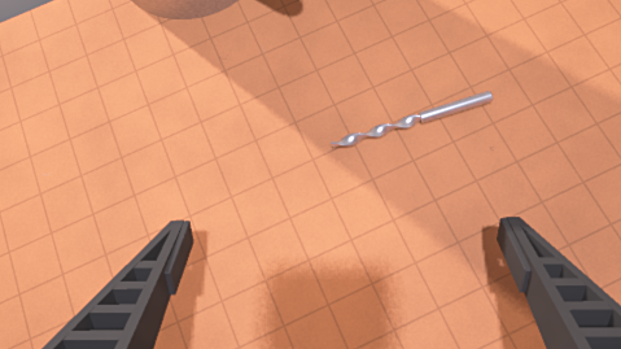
1. Depth to point (569, 158), please. Measure in cm.
21.3 cm
2. is point (84, 96) further away than 33 cm from cam
no
3. How far back from the lens is point (467, 21), in cm?
23.6 cm
4. Camera distance of point (302, 83), in cm?
23.5 cm
5. Relative to the camera, is point (69, 82) farther off than point (410, 293)?
yes
6. Using depth, how far is point (84, 96) from point (569, 158), in cm?
21.7 cm
7. I want to know how far point (122, 179) is from the camera. Measure in cm.
23.1 cm
8. Determine the distance from point (69, 82) to point (410, 293). Measure in cm.
18.2 cm
